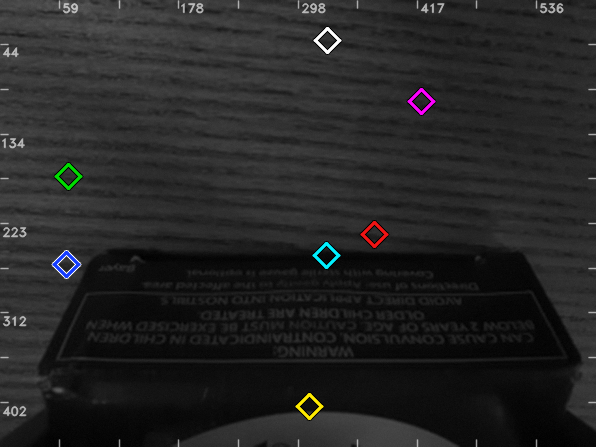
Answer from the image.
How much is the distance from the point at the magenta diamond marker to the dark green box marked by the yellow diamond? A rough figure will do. Around 4 cm, point to point.
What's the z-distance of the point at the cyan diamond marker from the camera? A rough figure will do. I'd estimate 9 cm.
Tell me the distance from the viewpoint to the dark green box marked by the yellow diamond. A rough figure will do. That's 7 cm.
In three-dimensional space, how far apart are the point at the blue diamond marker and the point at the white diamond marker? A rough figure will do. roughly 5 cm
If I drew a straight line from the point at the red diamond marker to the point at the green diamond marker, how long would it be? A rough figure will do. My estimate is 5 cm.
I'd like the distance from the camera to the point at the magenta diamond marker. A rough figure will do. It's about 8 cm away.
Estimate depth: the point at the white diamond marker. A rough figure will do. About 8 cm.
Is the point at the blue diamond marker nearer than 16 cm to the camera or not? Yep.
